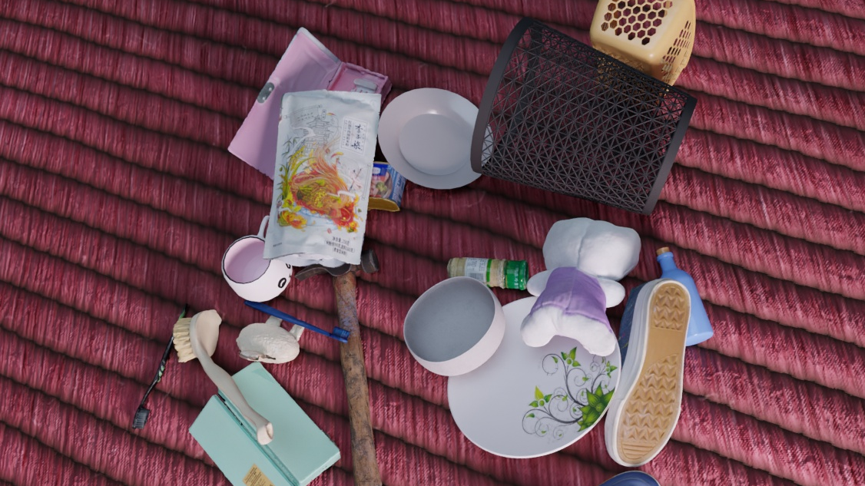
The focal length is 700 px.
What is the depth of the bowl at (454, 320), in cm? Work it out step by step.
Opposite edges: (403, 326), (505, 326)
True span parallel to the image plane ≈ 13.4 cm
Apparent span = 505 − 403 = 102 px
Depth = focal length × true span / apparent span = 700 × 13.4 / 102 = 92.0 cm
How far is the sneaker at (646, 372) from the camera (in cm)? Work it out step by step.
Opposite edges: (664, 279), (634, 466)
True span parallel to the image plane ≈ 23.8 cm
Apparent span = √((664 − 634)² + (466 − 279)²) = 189 px
Depth = focal length × true span / apparent span = 700 × 23.8 / 189 = 88.1 cm
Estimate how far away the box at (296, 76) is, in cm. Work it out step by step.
Opposite edges: (342, 61), (270, 178)
True span parallel to the image plane ≈ 21.1 cm
Apparent span = √((342 − 270)² + (178 − 61)²) = 137 px
Depth = focal length × true span / apparent span = 700 × 21.1 / 137 = 107.8 cm
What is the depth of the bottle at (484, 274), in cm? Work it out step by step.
Opposite edges: (447, 270), (528, 275)
True span parallel to the image plane ≈ 11.2 cm
Apparent span = √((528 − 447)² + (275 − 270)²) = 81 px
Depth = focal length × true span / apparent span = 700 × 11.2 / 81 = 96.8 cm
